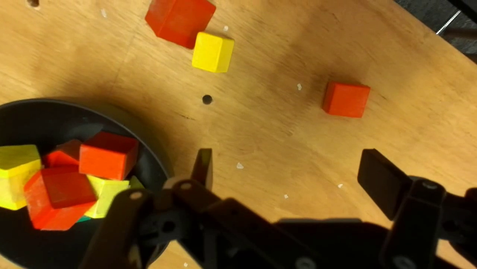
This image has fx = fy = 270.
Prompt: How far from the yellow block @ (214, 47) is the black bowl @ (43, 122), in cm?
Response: About 16.0 centimeters, straight-line.

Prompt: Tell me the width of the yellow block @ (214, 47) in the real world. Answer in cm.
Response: 3.3 centimeters wide.

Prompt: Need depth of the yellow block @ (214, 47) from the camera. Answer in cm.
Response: 21.9 centimeters, roughly.

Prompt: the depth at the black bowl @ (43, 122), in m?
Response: Around 0.234 meters.

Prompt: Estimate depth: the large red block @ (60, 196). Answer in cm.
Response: The depth is 21.1 centimeters.

